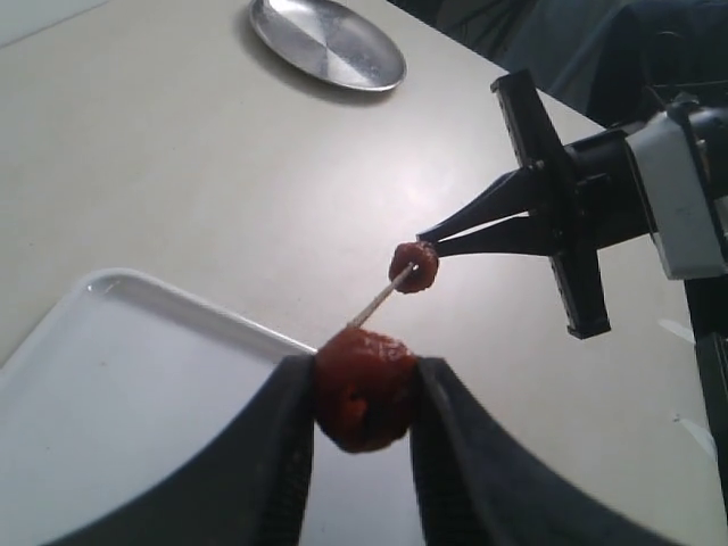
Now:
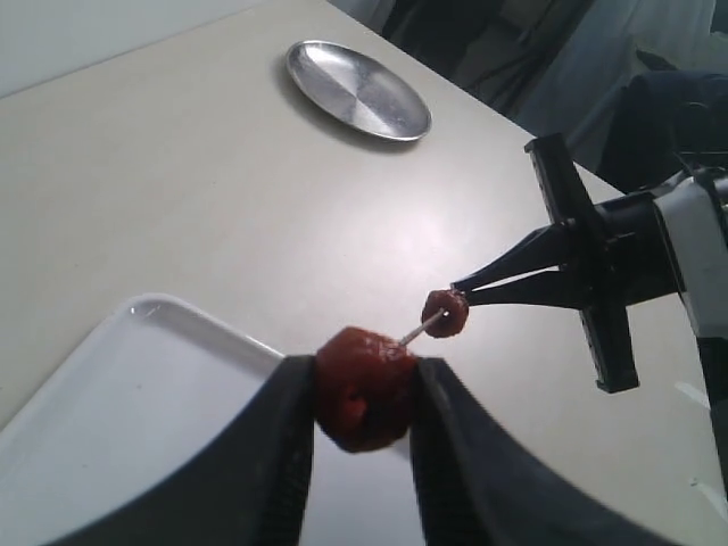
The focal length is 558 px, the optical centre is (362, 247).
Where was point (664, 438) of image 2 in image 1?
[647, 377]
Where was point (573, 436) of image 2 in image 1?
[554, 381]
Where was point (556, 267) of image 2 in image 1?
[525, 213]
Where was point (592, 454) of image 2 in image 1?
[572, 397]
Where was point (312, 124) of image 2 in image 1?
[279, 79]
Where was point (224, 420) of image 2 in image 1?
[194, 391]
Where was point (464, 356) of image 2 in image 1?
[438, 308]
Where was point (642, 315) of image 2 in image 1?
[626, 255]
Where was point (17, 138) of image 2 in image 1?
out of view
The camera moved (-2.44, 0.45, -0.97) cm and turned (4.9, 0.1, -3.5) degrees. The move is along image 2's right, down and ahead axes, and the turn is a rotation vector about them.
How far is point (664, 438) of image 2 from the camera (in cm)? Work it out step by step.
Match in image 1: (647, 377)
Lens distortion: small
With the camera's turn undone = (647, 377) rotated by (-4.9, -0.1, 3.5) degrees = (643, 446)
Disparity in x = 643 - 664 = -21 px
Pixels from centre = 643 - 362 = 281 px
Depth = (focal length × move right - pixels from centre × move ahead) / disparity = (558 × (-2.44) - 281 × (-0.97)) / (-21) = (-1361.52 - (-272.57)) / (-21) = -1088.95 / (-21) = 51.9 cm
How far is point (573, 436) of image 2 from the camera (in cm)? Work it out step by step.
Match in image 1: (554, 381)
Lens distortion: small
With the camera's turn undone = (554, 381) rotated by (-4.9, -0.1, 3.5) degrees = (548, 444)
Disparity in x = 548 - 573 = -25 px
Pixels from centre = 548 - 362 = 186 px
Depth = (focal length × move right - pixels from centre × move ahead) / disparity = (558 × (-2.44) - 186 × (-0.97)) / (-25) = (-1361.52 - (-180.42)) / (-25) = -1181.1 / (-25) = 47.2 cm
